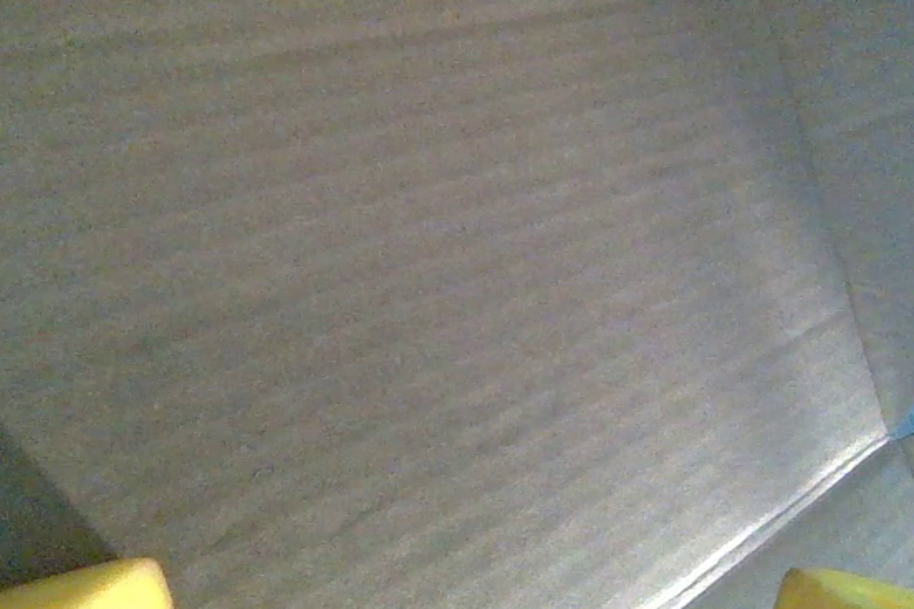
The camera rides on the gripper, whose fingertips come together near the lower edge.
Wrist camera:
Distance from the claw tips to the cardboard at (476, 315) is estimated at two inches.
